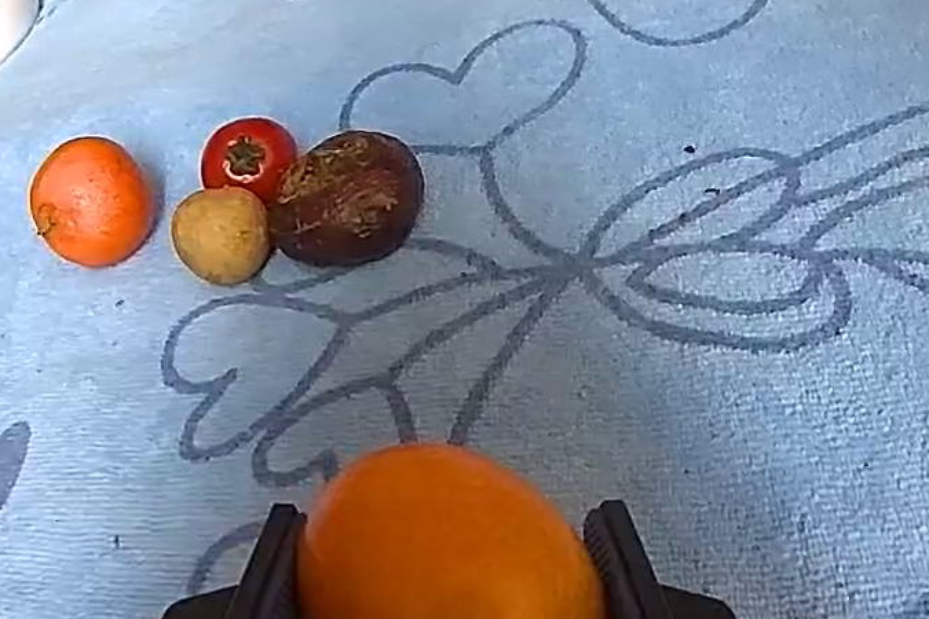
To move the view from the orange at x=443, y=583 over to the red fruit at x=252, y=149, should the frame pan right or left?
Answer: left
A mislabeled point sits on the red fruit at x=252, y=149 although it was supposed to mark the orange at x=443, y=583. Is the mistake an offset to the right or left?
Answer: left
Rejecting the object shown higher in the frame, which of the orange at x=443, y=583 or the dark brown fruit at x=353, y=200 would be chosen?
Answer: the orange
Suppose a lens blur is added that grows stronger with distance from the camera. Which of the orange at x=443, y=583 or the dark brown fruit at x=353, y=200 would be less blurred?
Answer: the orange
